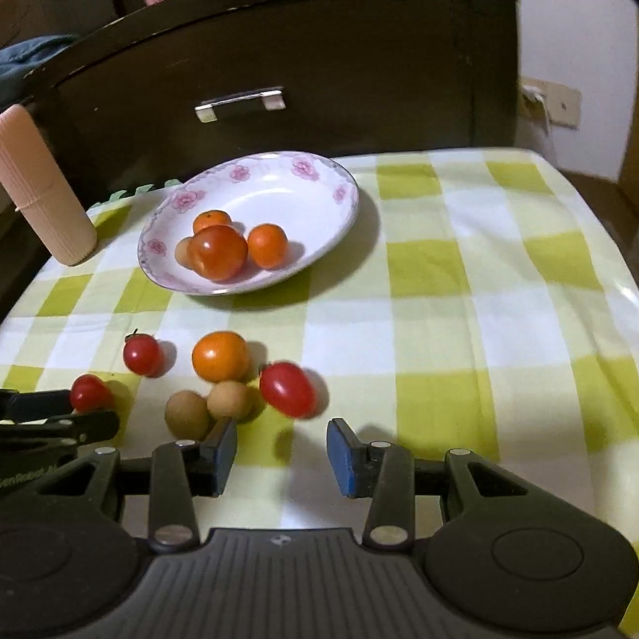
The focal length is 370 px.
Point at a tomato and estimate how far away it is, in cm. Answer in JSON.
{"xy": [286, 389], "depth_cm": 19.4}
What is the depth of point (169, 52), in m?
0.273
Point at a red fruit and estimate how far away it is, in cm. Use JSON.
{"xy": [142, 353], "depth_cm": 23.4}
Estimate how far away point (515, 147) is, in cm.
28.2
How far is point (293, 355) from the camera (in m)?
0.230
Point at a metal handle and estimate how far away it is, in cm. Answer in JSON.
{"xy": [240, 102], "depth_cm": 30.1}
